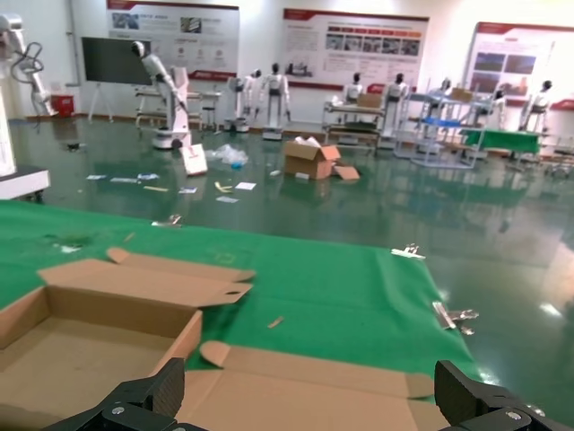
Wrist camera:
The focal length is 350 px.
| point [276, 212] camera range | 339.0cm. |
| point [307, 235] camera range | 289.2cm. |
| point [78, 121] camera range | 659.1cm. |
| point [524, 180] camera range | 509.6cm. |
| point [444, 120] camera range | 554.1cm. |
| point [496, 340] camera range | 167.9cm. |
